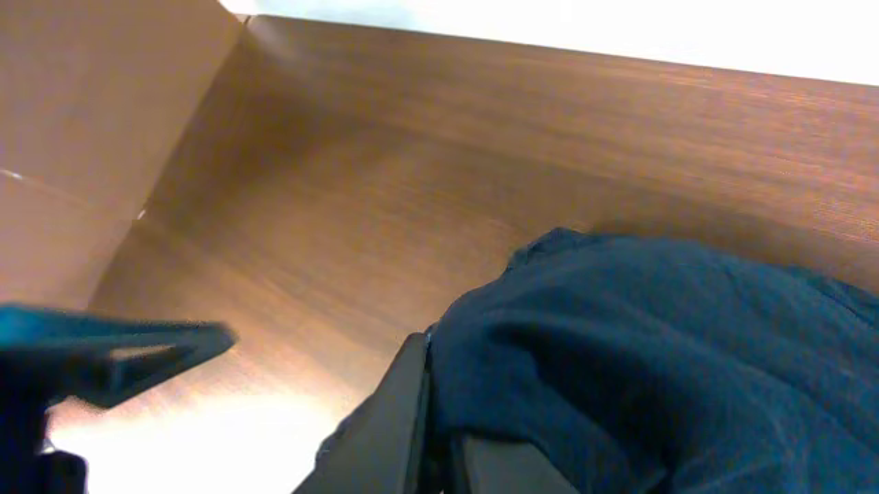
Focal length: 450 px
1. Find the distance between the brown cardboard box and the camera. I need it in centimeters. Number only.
71.0
